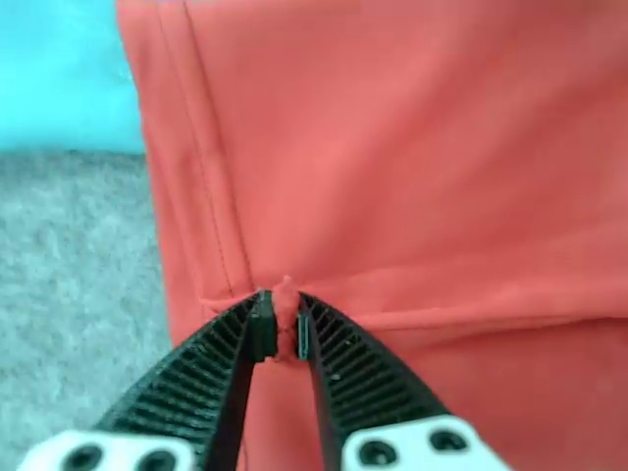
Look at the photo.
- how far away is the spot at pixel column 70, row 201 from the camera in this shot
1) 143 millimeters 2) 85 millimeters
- 1
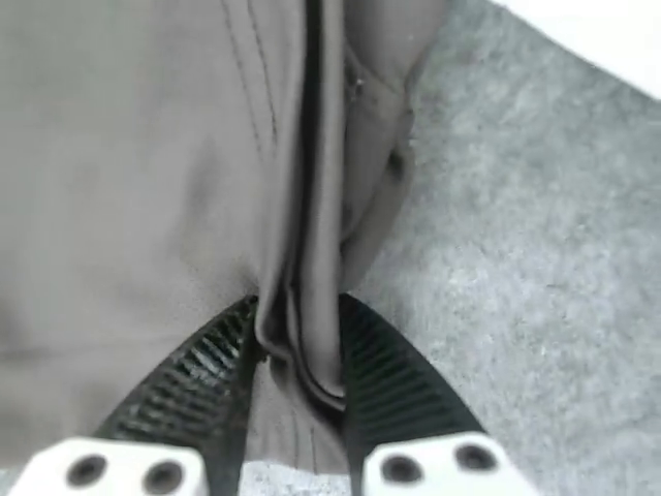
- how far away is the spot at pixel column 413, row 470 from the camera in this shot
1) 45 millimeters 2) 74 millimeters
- 2
